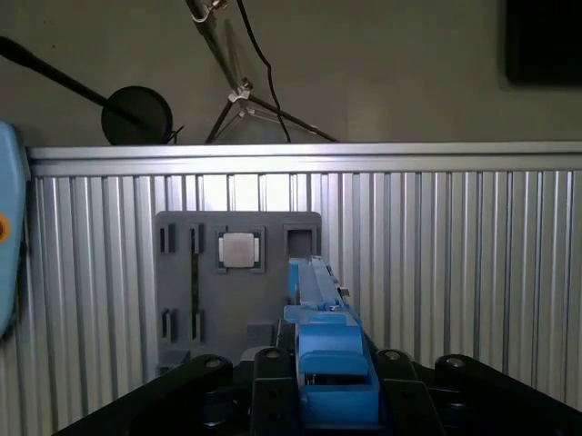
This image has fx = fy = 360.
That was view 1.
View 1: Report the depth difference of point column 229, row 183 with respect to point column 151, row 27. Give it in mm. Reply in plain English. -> I'd say -811mm.
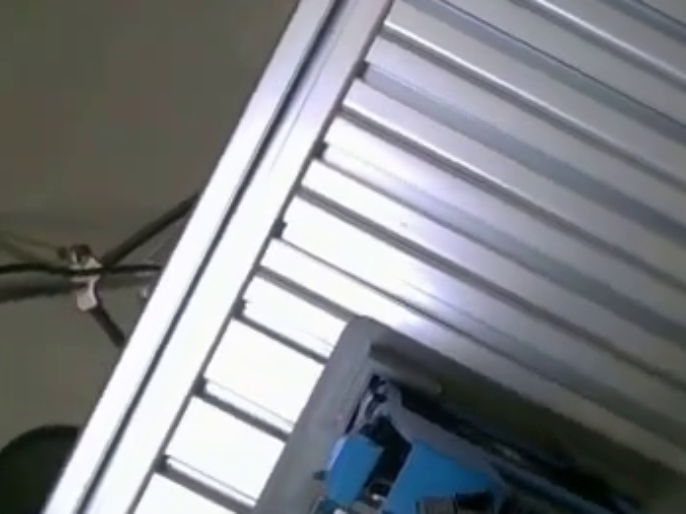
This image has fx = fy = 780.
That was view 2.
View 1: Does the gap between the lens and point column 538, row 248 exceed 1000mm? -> no
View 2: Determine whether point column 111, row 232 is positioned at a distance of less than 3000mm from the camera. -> yes
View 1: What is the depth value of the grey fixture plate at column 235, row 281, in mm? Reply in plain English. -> Depth: 447mm.
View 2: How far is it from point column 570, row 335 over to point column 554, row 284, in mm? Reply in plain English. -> Around 24mm, point to point.
